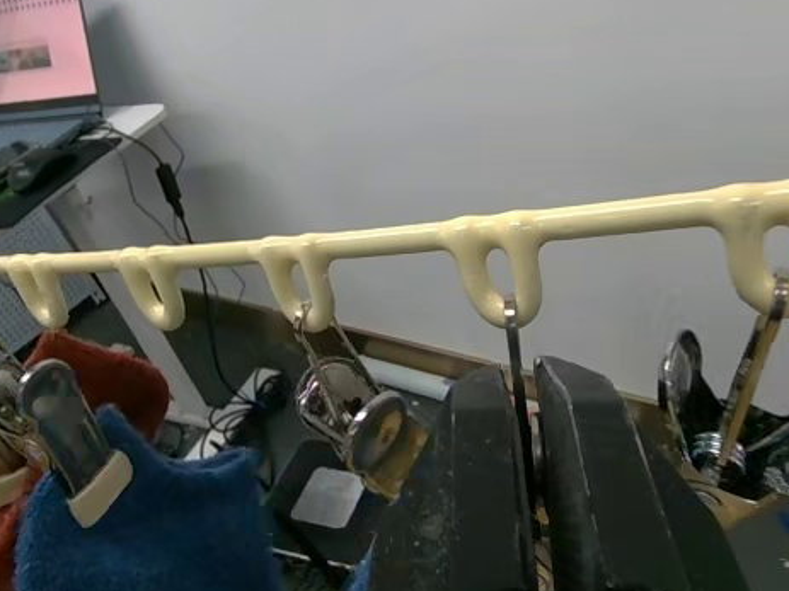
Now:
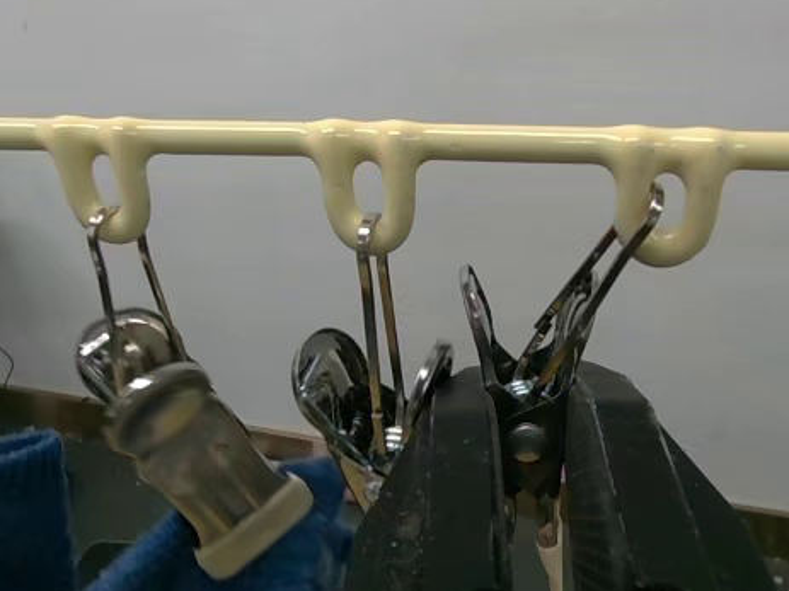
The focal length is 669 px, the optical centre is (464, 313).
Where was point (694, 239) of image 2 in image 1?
moved
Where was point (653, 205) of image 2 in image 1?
moved
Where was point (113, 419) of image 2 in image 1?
moved
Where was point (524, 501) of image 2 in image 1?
on the gripper
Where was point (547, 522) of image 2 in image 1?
on the gripper
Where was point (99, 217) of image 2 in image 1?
moved
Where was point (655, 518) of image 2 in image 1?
on the gripper
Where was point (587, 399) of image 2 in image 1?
on the gripper
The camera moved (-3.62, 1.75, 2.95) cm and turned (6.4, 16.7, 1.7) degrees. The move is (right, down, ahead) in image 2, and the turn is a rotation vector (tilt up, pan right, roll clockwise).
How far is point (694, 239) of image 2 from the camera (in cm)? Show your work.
In image 1: it moved, so can't triangulate
Estimated depth ≈ 9.6 cm
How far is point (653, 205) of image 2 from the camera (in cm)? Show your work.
In image 1: it moved, so can't triangulate
Estimated depth ≈ 9.6 cm
